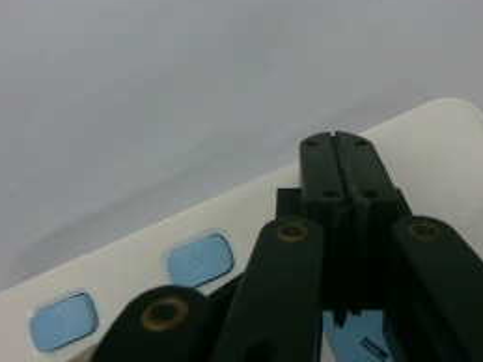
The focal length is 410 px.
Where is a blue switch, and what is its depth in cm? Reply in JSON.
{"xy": [62, 323], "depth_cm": 11.2}
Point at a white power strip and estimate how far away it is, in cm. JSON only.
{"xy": [450, 168], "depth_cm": 11.5}
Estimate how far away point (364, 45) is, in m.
0.155
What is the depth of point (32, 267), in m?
0.147
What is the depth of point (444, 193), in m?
0.113
